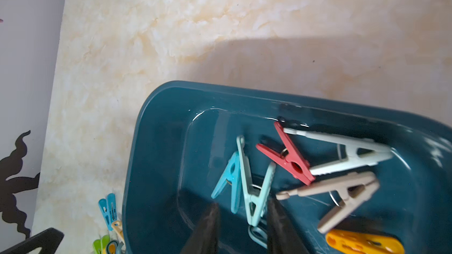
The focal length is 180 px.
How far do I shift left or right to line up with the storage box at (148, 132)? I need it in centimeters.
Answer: left 9.8
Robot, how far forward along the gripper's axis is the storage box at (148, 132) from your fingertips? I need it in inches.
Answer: 3.6
